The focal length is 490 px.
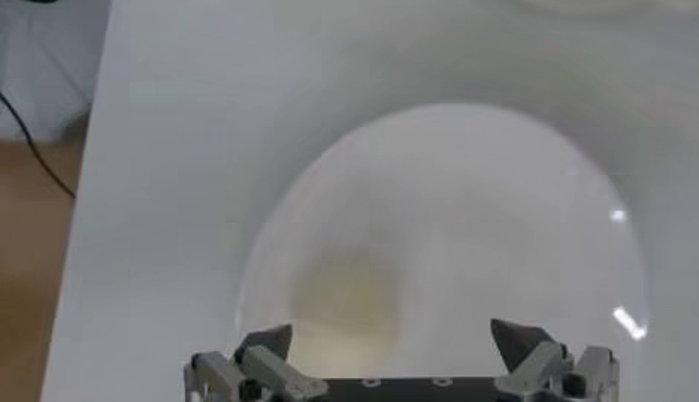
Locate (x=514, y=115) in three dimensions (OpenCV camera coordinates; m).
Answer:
(0.117, -0.060, 0.346)

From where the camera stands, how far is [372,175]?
0.341 meters

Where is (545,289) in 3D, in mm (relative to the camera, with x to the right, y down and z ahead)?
(154, 69, 376)

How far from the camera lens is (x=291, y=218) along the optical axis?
330 mm

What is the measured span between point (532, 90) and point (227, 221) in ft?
0.812

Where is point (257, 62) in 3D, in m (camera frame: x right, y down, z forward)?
(-0.062, -0.094, 0.340)

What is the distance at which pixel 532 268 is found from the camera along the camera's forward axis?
0.373 metres

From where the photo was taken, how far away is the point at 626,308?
38.2 centimetres

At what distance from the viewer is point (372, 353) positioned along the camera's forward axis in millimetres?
353

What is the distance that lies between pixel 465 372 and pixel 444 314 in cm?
4.9

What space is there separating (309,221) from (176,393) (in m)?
0.147

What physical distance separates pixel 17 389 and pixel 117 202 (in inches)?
34.42

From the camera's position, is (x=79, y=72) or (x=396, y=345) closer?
(x=396, y=345)

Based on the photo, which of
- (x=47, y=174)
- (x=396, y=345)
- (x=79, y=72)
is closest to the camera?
(x=396, y=345)

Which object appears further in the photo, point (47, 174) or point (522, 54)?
point (47, 174)

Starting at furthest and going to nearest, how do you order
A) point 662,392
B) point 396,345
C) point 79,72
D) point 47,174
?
point 47,174
point 79,72
point 662,392
point 396,345

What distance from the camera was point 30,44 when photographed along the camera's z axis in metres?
0.799

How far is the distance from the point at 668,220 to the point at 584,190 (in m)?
0.099

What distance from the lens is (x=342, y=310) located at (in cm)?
34.7

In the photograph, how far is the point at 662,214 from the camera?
39.8 centimetres

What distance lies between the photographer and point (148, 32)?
0.328 meters

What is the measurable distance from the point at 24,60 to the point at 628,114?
85.5 centimetres
